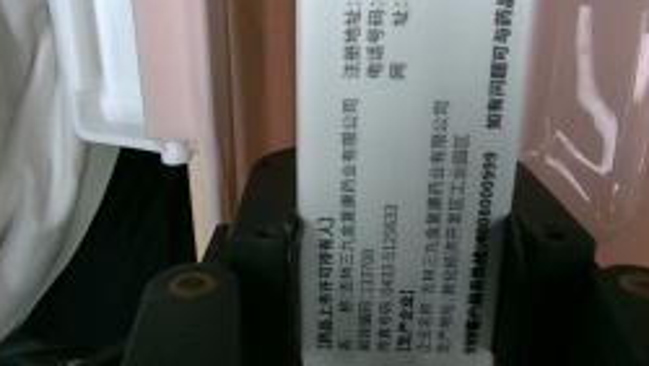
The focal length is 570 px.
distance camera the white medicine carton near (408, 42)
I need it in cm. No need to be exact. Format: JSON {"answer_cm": 7}
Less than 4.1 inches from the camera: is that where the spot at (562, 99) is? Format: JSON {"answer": false}
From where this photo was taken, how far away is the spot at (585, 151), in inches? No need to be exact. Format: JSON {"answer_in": 9}
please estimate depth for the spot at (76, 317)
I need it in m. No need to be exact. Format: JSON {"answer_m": 0.31}
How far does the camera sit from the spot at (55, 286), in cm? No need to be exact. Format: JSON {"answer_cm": 30}
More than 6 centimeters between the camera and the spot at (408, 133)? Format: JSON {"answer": true}
